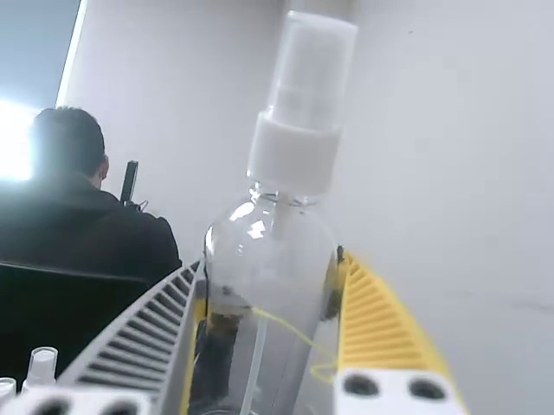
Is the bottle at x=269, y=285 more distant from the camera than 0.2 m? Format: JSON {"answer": false}
